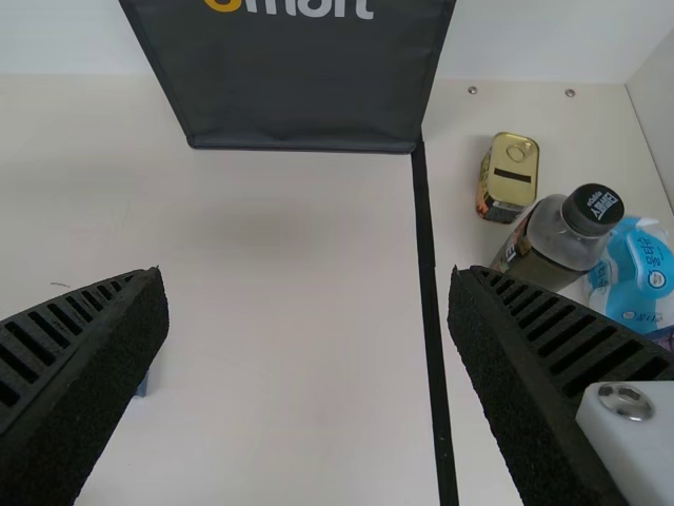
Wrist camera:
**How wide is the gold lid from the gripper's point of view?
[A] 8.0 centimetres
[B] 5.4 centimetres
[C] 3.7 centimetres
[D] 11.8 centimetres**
[B]

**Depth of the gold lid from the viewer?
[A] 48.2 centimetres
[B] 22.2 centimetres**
[A]

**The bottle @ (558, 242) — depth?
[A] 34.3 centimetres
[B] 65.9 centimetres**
[A]

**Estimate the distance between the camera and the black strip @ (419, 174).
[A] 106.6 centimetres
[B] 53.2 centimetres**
[B]

